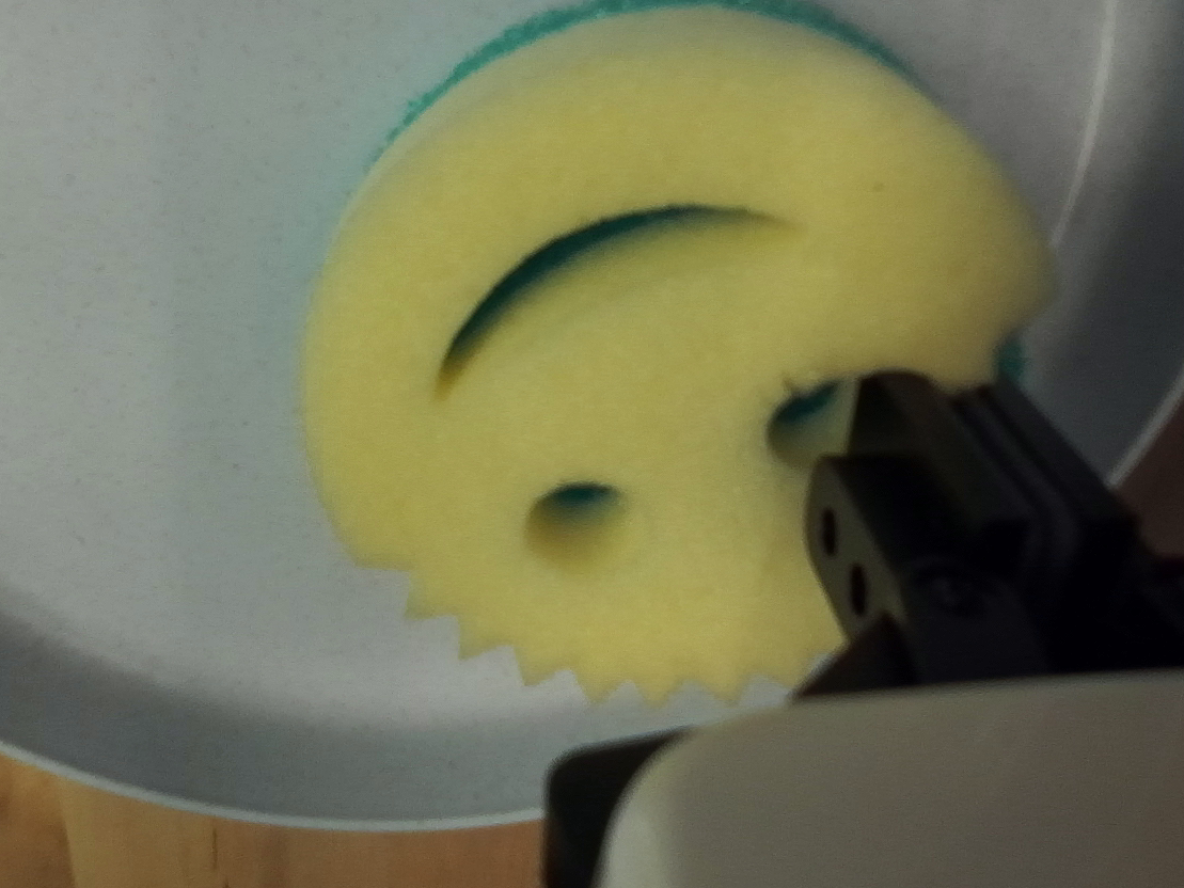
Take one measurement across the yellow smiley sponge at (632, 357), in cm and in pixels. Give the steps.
True size ~ 9.6 cm
Edge pixels: (460, 644), (827, 35)
Size in the image = sqrt((827 - 460)**2 + (644 - 35)**2) = 711 px
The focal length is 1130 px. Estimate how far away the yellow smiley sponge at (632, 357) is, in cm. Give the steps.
Distance = focal length * true size / size in the image = 1130 * 9.6 / 711 = 15.3 cm
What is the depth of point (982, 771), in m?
0.07
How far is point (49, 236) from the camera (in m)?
0.18
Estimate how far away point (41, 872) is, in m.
0.26
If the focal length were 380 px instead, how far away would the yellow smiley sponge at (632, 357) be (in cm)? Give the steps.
Distance = focal length * true size / size in the image = 380 * 9.6 / 711 = 5.1 cm
